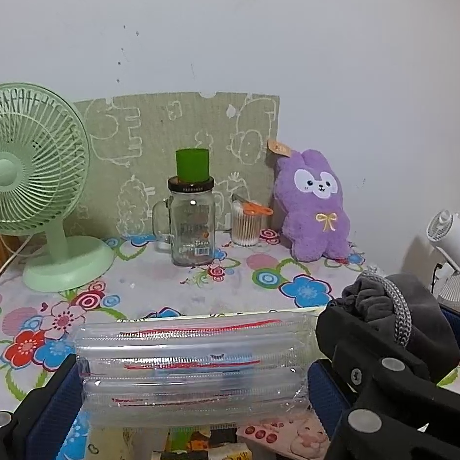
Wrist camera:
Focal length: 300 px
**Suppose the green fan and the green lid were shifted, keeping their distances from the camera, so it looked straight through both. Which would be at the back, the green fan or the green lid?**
The green lid

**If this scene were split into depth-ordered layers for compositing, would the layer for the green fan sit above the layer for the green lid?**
Yes

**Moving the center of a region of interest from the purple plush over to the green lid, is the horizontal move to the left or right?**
Left

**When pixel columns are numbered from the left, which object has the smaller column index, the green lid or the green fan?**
The green fan

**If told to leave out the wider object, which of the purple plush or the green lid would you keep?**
The green lid

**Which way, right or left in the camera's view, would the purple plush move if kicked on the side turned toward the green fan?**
Right

